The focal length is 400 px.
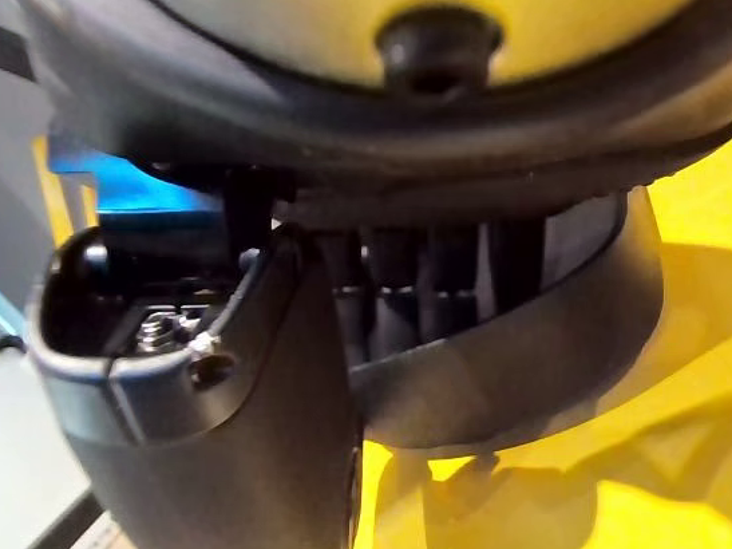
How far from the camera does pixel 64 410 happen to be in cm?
4.9

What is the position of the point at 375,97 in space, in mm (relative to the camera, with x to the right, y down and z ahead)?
(1, -24, 54)

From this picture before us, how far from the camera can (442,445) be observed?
10.0 centimetres

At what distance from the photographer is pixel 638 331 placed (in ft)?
0.33

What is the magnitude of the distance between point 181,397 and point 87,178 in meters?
0.04

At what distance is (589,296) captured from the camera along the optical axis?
0.320ft

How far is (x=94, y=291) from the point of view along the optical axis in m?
0.06

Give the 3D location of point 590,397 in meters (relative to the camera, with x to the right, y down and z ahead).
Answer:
(0.057, 0.031, 0.098)

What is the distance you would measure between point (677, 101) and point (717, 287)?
0.10 m

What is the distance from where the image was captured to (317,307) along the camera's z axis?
6.8 centimetres

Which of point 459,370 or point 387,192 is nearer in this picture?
point 387,192

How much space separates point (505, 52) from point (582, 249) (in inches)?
2.71

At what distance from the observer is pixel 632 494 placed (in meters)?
0.08

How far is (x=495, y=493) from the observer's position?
103 mm

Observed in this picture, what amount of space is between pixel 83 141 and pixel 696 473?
131 mm

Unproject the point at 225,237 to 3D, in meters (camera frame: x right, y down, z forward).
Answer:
(-0.020, -0.005, 0.061)

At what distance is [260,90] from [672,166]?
0.07m

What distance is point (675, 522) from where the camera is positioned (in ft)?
0.26

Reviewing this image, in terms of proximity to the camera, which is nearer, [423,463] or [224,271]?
[224,271]

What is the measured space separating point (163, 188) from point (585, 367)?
100mm

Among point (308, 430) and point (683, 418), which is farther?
point (683, 418)
